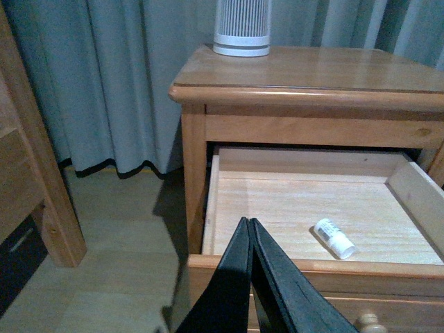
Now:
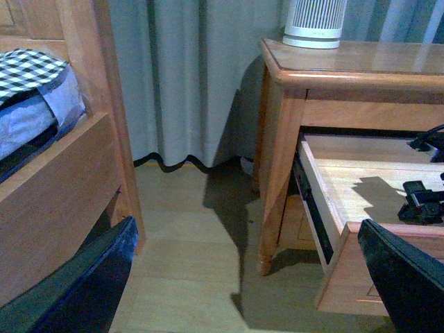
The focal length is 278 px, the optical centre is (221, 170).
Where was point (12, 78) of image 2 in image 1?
out of view
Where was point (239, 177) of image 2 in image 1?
hidden
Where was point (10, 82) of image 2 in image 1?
out of view
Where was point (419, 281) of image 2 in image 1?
on the gripper
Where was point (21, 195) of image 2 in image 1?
out of view
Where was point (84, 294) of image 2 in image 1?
on the gripper
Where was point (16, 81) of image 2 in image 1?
out of view
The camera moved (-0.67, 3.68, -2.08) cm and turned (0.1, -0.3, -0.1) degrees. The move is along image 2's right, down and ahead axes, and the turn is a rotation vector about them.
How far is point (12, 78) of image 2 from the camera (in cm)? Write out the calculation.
Same point in image 1: out of view, so can't triangulate
Depth by eye ≈ 33.2 cm
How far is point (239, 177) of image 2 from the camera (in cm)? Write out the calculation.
Same point in image 1: hidden, so can't triangulate
Depth by eye ≈ 100.2 cm
